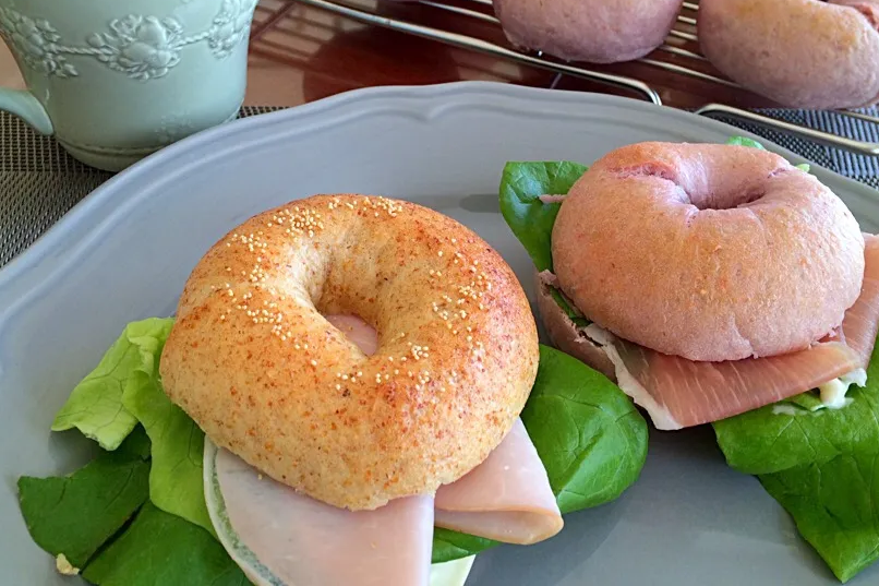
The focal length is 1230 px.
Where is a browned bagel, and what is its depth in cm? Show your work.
Position in the image: (327, 379)
Edge pixels: (170, 336), (537, 359)
Size in pixels = √((537 − 170)² + (359 − 336)²) = 368 px
Physical size ≈ 9.1 cm
Depth = focal length × physical size / size in pixels = 1230 × 9.1 / 368 = 30.4 cm
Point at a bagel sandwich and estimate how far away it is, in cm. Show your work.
Position in the image: (703, 276)
Edge pixels: (514, 230), (877, 319)
Size in pixels = √((877 − 514)² + (319 − 230)²) = 374 px
Physical size ≈ 10.1 cm
Depth = focal length × physical size / size in pixels = 1230 × 10.1 / 374 = 33.2 cm
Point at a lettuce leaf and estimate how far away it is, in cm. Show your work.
Position in the image: (573, 442)
Edge pixels: (437, 562), (618, 390)
Size in pixels = √((618 − 437)² + (562 − 390)²) = 250 px
Physical size ≈ 6.5 cm
Depth = focal length × physical size / size in pixels = 1230 × 6.5 / 250 = 32.0 cm
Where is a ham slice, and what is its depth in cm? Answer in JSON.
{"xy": [753, 375], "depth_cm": 33.1}
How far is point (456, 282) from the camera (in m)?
0.321
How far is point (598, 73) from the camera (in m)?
0.464
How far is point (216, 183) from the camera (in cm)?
38.5
